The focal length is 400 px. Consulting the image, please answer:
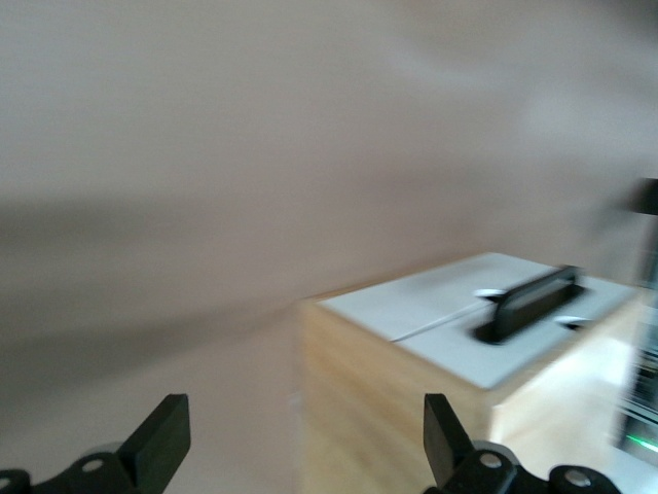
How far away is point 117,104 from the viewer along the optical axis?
251 millimetres

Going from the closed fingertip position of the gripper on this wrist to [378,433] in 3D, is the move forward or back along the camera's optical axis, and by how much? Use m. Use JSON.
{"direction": "forward", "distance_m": 0.154}

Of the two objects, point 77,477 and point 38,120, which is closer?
point 77,477

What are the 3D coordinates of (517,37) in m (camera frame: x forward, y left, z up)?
(0.543, -0.255, 0.294)

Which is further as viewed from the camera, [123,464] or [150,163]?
[150,163]

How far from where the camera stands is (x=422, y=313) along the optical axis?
37.5 cm

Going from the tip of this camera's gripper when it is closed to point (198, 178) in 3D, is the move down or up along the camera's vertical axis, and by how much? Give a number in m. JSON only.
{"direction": "up", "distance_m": 0.117}

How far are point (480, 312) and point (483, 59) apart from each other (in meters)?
0.332

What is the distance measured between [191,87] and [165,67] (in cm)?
2.1

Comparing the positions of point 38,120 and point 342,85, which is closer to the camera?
point 38,120

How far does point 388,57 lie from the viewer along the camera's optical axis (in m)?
0.394

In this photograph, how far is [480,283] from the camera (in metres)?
0.453

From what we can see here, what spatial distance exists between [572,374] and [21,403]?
0.396m

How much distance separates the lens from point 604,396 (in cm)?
39.6

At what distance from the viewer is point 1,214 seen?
0.741ft

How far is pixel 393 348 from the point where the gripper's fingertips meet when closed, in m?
0.159

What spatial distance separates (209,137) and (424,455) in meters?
0.280

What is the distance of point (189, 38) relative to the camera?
270 millimetres

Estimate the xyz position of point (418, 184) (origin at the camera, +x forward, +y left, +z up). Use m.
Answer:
(0.475, -0.103, 0.080)

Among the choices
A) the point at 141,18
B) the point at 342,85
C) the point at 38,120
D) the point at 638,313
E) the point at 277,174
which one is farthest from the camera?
the point at 638,313

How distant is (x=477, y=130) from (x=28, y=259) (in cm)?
50.7

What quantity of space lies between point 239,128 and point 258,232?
0.086 m

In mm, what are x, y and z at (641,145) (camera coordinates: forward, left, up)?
(1047, -818, 281)

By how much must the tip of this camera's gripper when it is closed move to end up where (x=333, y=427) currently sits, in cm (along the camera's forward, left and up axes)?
(19.9, -1.2, -9.9)

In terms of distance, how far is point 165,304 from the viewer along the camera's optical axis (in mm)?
301

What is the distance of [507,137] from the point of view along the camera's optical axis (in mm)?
587

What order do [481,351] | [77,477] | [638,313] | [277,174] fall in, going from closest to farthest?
[77,477], [481,351], [277,174], [638,313]
